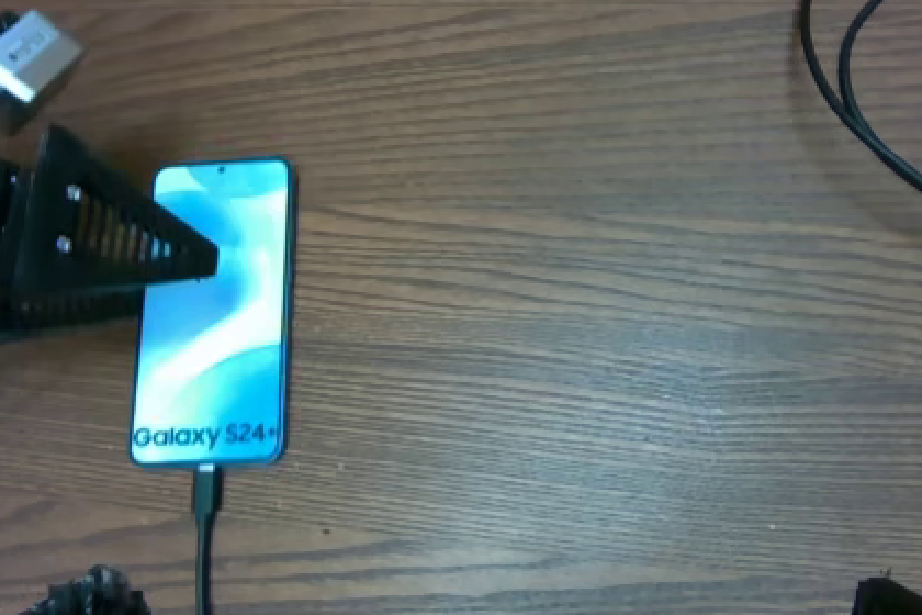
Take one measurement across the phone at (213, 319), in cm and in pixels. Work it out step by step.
Real size ≈ 15.6 cm
Endpoints: (207, 461), (220, 163)
Apparent size = √((220 − 207)² + (461 − 163)²) = 298 px
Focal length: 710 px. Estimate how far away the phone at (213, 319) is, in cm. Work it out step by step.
Distance from the camera = focal length × real size ÷ apparent size = 710 × 15.6 ÷ 298 = 37.2 cm
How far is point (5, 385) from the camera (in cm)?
36.9
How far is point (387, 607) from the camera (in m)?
0.319
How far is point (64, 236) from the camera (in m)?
0.266
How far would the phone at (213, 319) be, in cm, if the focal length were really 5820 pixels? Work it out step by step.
Distance from the camera = focal length × real size ÷ apparent size = 5820 × 15.6 ÷ 298 = 304.7 cm
